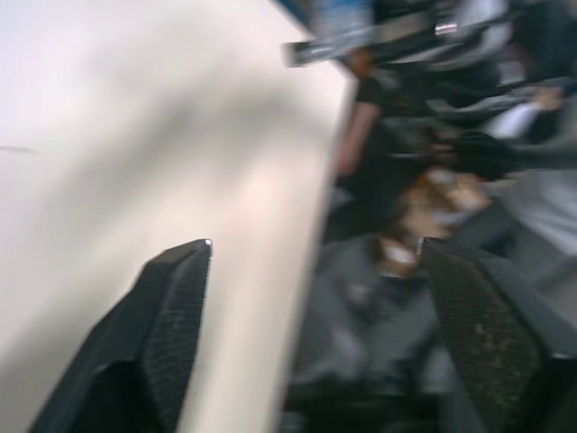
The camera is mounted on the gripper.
Farther one, the spot at pixel <289, 308> or the spot at pixel <463, 278>?
Options: the spot at pixel <289, 308> | the spot at pixel <463, 278>
the spot at pixel <289, 308>
Which one is less deep in the scene, the spot at pixel <161, 134> or the spot at pixel <464, 255>?
Options: the spot at pixel <161, 134> | the spot at pixel <464, 255>
the spot at pixel <464, 255>
what is distance of the spot at pixel <517, 393> to the camera
Options: 6.0 centimeters | 12.5 centimeters
6.0 centimeters
How far from the camera would you say the spot at pixel <502, 305> is?
Options: 9.3 centimeters | 13.3 centimeters | 6.5 centimeters
6.5 centimeters
Can you tell how far the spot at pixel <162, 313> is from the camera?
Options: 6.4 centimeters | 12.0 centimeters
6.4 centimeters
